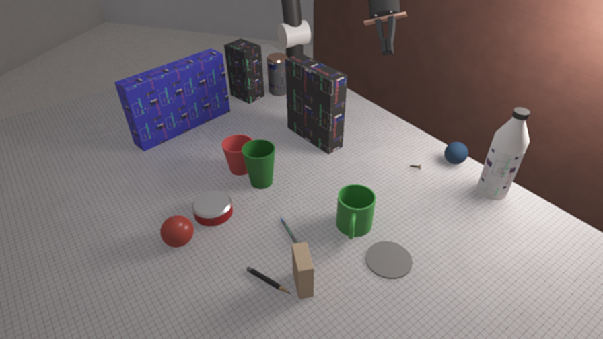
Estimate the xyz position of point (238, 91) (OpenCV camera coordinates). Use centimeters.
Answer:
(-19.8, -24.6, 128.6)

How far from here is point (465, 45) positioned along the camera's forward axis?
121.7cm

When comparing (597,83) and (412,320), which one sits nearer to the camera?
(412,320)

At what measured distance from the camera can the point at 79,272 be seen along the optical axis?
788 mm

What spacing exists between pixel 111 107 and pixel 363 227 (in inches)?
35.21

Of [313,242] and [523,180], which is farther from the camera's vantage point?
[523,180]

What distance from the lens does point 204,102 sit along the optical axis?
3.812 ft

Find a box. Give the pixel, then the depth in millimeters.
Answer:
[174, 97], 1084 millimeters

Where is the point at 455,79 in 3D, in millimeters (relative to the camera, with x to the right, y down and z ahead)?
(486, -285, 1289)

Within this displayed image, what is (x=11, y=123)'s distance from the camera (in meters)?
1.207

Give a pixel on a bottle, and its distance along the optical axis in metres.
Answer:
(504, 157), 0.863 metres

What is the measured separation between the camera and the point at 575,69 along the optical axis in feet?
3.287

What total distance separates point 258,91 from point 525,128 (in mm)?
763

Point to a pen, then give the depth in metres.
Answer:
[266,279], 0.761 metres

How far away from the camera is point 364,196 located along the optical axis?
0.870m

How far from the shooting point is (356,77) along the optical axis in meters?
1.672

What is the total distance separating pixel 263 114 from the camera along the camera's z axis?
4.047 ft

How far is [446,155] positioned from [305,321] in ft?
1.835

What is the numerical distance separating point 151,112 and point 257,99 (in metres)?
0.356
